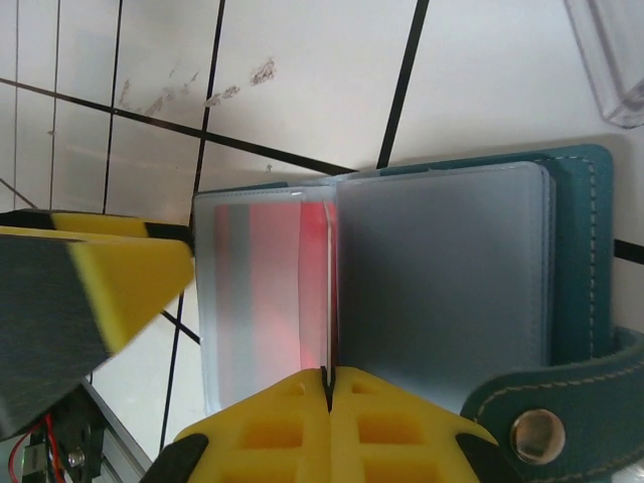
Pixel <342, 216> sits 130 mm from the camera.
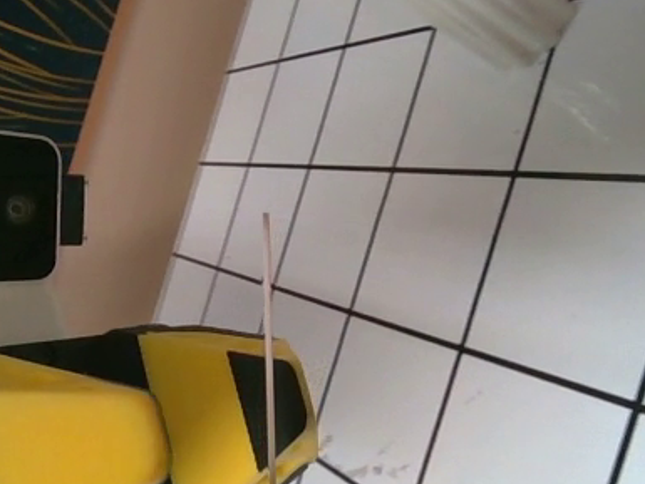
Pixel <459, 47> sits 440 mm from the camera.
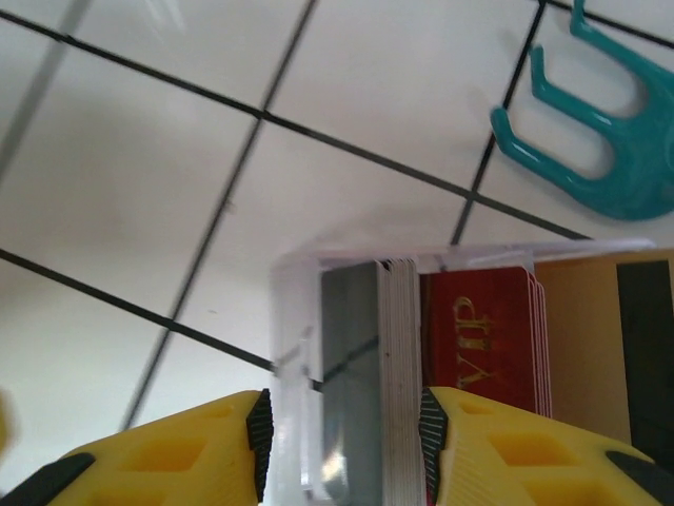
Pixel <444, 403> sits 79 mm from the camera.
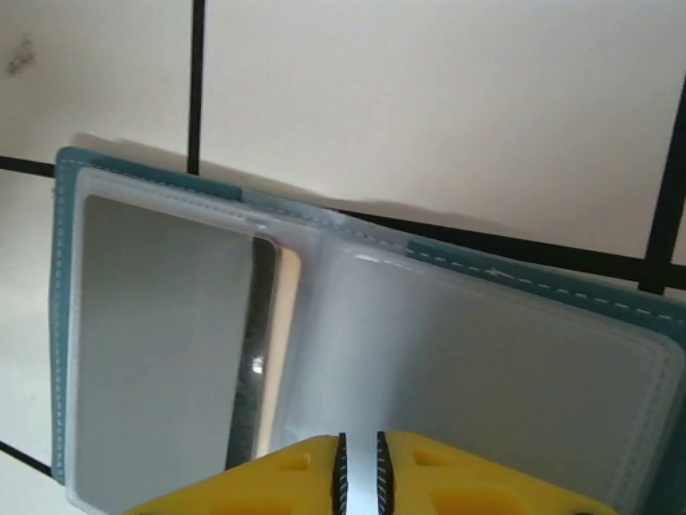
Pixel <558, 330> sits 90 mm from the camera.
